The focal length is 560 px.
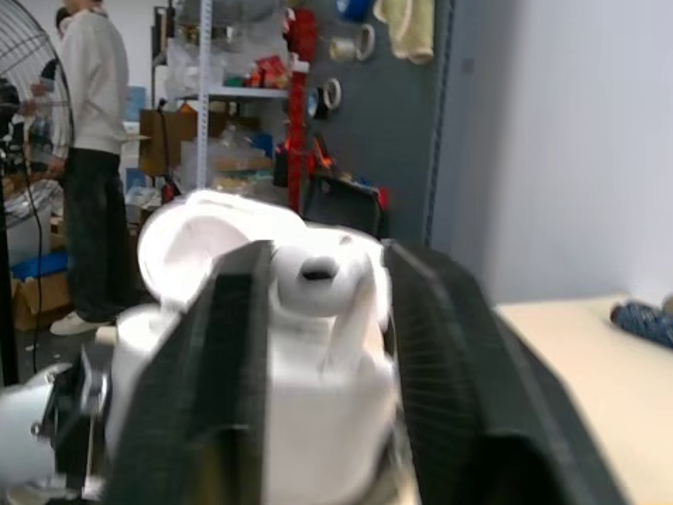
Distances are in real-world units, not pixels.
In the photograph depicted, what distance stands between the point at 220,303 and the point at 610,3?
3.320 ft

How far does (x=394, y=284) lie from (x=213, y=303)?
1.21 inches

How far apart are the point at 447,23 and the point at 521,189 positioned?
13.28 inches

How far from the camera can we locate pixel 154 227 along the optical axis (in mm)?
139

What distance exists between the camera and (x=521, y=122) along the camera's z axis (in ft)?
3.459

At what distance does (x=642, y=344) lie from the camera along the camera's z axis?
0.743 metres

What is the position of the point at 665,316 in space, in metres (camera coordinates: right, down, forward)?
(0.418, 0.082, 0.747)

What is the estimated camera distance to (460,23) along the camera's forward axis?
1035 millimetres

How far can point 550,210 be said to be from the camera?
1018 mm

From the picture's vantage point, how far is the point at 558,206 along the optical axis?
1.006 m

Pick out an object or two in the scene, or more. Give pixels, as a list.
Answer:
- earbud (312, 277)

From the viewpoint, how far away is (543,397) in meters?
0.066

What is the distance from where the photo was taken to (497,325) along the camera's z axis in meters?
0.071

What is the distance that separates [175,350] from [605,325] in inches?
33.02

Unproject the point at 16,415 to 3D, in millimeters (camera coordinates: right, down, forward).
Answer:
(-150, 77, 249)
